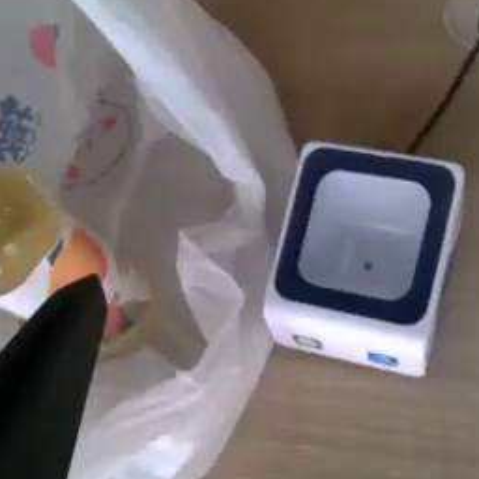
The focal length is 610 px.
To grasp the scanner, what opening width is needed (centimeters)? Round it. 9
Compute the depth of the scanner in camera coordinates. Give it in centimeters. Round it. 33
